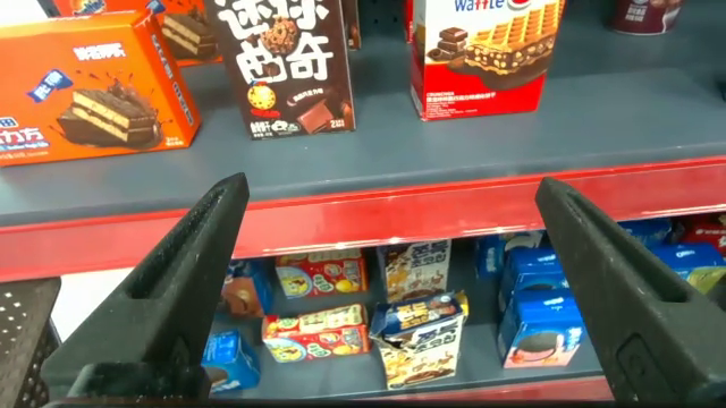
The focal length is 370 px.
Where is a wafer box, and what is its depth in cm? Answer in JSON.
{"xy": [482, 45], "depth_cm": 27.2}
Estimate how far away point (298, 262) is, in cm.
63.0
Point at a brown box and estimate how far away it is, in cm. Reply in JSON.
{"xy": [280, 37], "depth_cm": 25.7}
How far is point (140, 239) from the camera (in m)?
0.27
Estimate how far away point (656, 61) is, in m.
0.37
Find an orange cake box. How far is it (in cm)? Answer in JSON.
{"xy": [96, 102], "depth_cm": 28.3}
